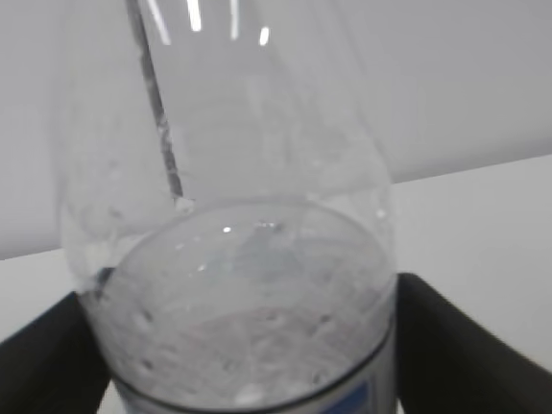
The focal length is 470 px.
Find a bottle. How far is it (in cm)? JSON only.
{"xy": [204, 41], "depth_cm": 32.1}
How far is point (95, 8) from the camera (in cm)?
30.5
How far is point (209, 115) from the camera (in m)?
0.339
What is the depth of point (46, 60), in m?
0.314
